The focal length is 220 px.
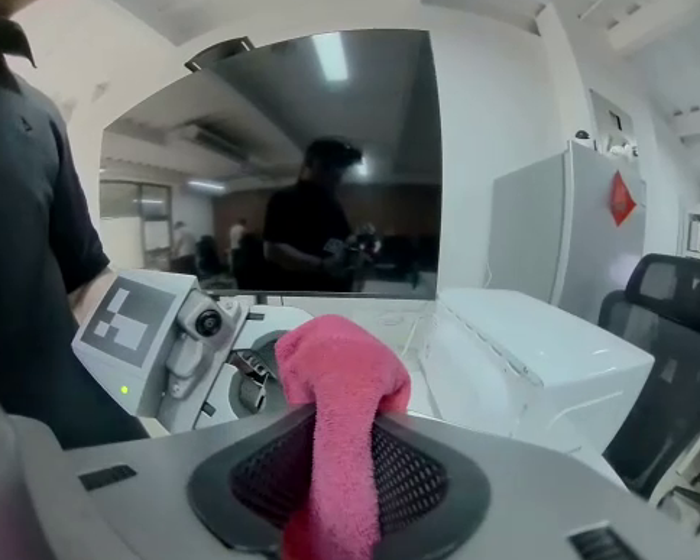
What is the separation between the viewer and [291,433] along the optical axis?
74 mm

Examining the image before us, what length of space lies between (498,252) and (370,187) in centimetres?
83.3

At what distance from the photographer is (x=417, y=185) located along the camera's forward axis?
1.525 feet

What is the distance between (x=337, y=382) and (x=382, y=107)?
22.34 inches

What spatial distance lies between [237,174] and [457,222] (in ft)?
3.309

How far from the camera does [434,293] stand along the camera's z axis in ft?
1.664

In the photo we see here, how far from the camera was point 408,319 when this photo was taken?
3.344ft

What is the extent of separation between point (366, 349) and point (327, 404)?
3.5cm

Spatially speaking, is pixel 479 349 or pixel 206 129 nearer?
pixel 479 349

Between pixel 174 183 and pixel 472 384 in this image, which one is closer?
pixel 472 384

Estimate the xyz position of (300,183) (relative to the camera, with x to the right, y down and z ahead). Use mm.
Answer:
(-115, -228, 487)

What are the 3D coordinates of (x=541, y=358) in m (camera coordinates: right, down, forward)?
(0.240, 0.092, 0.210)

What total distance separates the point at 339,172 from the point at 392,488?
52.7 centimetres

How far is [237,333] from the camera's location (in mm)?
136

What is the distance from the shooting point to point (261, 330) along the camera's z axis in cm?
14.1

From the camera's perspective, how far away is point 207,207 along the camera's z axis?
512 millimetres

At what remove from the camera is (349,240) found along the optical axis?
0.503 m

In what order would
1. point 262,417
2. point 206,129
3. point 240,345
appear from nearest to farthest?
1. point 262,417
2. point 240,345
3. point 206,129

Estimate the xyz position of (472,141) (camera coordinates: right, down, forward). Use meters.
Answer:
(0.636, -0.738, 0.971)

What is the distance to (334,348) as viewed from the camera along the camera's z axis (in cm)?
11.3

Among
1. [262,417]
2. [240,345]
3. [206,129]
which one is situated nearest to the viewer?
[262,417]

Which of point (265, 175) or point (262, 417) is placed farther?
point (265, 175)

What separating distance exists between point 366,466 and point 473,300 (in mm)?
481
